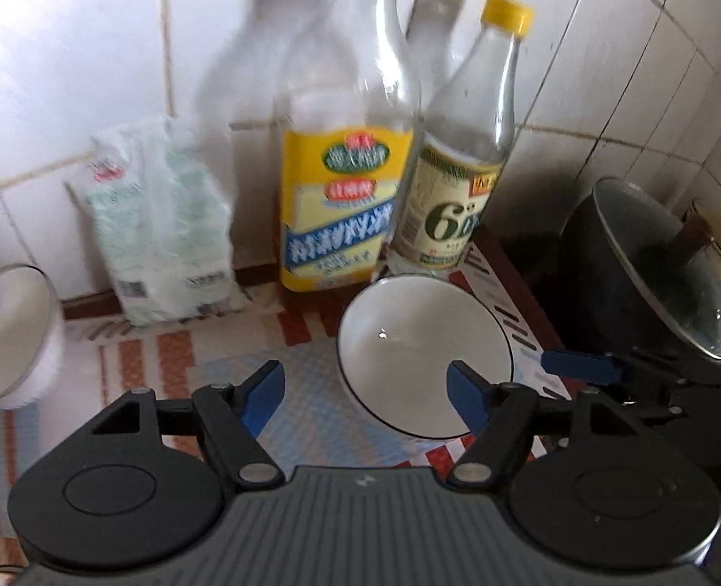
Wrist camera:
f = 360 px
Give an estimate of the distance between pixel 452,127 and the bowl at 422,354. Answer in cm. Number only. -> 16.2
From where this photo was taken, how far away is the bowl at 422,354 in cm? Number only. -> 26.3
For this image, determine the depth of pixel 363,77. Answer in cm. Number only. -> 17.3
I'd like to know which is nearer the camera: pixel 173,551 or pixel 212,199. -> pixel 173,551
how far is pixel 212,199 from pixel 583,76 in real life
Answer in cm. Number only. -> 35.9
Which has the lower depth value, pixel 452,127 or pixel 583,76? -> pixel 452,127
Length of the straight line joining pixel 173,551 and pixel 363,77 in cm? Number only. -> 20.7
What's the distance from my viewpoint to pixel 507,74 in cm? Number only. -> 19.1
